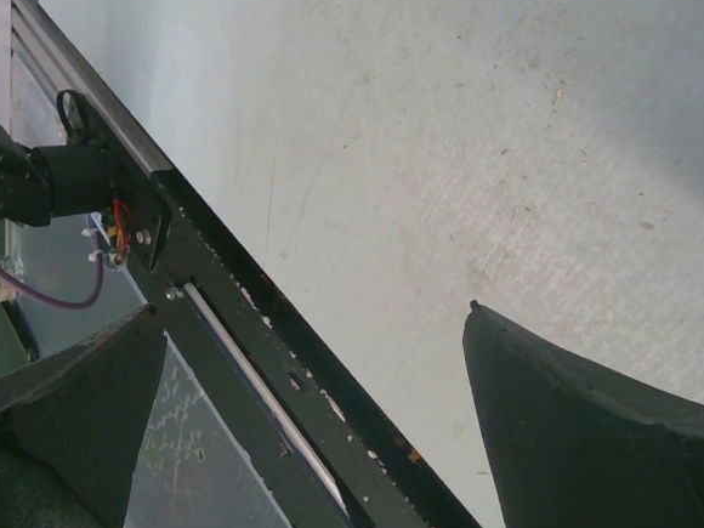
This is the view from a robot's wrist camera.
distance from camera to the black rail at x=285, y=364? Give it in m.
approx. 0.355 metres
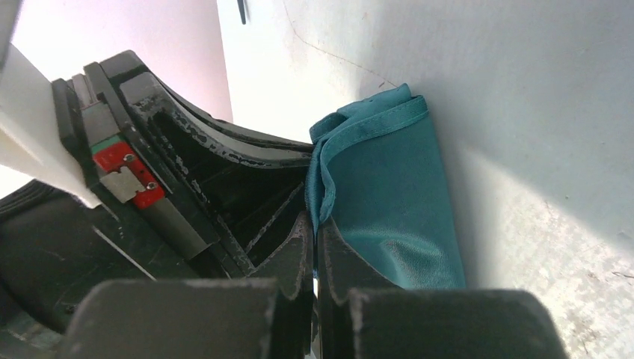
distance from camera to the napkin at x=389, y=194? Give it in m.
approx. 0.149 metres
